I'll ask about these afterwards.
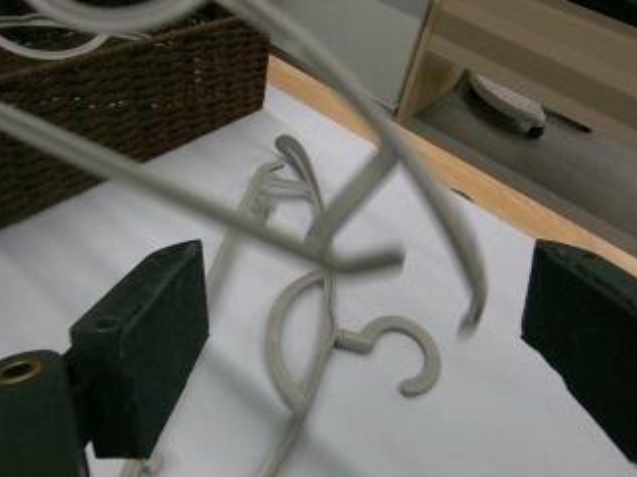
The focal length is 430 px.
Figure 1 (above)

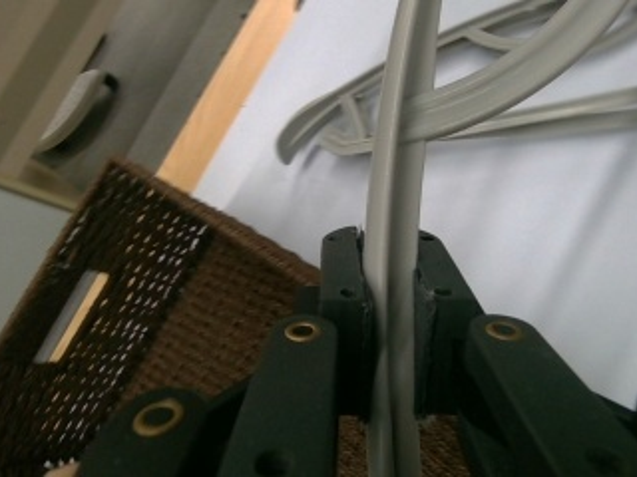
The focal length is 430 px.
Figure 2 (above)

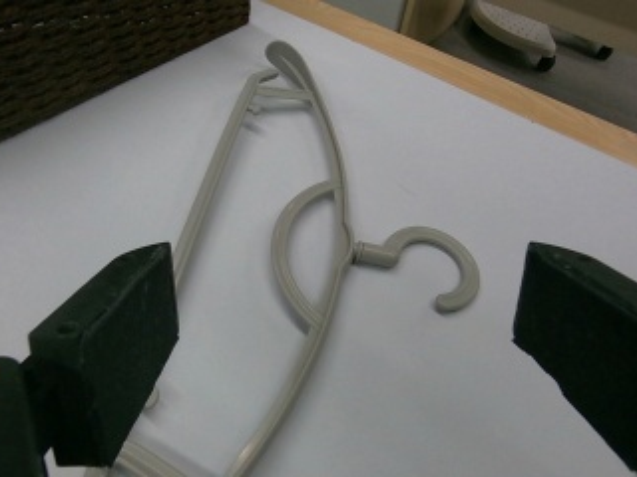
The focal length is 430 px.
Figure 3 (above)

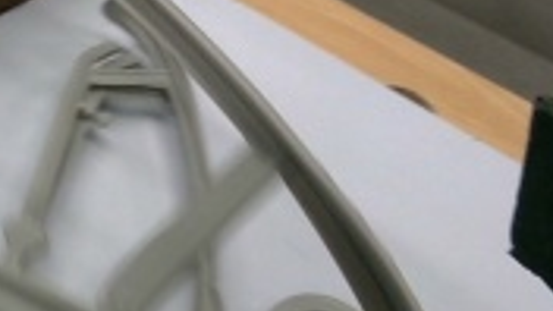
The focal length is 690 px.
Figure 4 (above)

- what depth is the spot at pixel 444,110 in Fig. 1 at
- I'd estimate 186.3 centimetres.
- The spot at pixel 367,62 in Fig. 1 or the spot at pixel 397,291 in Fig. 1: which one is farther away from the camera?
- It would be the spot at pixel 367,62 in Fig. 1.
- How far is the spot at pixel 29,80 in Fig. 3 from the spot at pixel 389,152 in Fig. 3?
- Somewhere around 27.1 centimetres.
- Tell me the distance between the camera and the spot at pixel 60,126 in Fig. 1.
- Approximately 33.5 centimetres.
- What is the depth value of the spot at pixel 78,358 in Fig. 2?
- About 35.5 centimetres.
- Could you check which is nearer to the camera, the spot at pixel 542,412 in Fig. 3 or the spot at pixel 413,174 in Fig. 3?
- I'd say the spot at pixel 542,412 in Fig. 3.
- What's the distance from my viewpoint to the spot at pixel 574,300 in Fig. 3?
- Somewhere near 8.2 centimetres.
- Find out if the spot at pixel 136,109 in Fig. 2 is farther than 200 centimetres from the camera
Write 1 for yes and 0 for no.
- 0
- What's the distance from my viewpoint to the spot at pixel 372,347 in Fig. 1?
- About 32.6 centimetres.
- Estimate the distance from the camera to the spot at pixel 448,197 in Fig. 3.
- It's 32.5 centimetres away.
